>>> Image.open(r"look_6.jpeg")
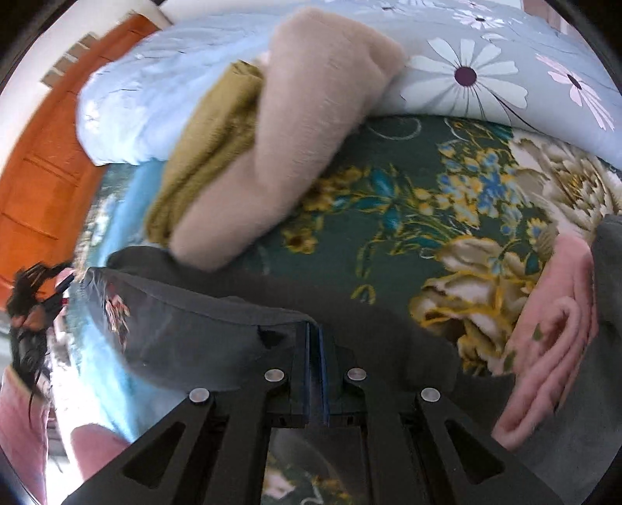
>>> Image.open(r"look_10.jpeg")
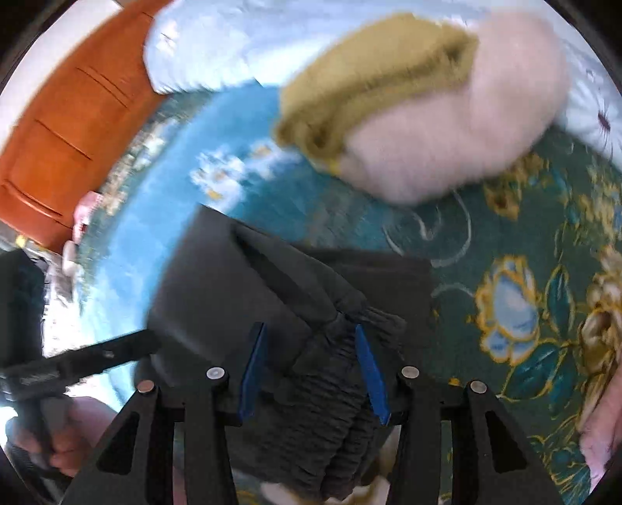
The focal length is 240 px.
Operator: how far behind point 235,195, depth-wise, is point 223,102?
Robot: approx. 15.7 cm
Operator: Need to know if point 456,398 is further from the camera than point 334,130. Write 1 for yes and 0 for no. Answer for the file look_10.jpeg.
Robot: 0
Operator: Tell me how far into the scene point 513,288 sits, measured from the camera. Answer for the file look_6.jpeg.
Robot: approx. 15.0 cm
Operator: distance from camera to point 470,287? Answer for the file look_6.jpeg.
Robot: approx. 16.9 cm
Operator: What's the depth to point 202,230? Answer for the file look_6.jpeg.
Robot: approx. 23.1 cm
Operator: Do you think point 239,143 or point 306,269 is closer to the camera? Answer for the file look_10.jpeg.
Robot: point 306,269
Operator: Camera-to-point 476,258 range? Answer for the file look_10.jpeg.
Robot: approx. 16.2 cm
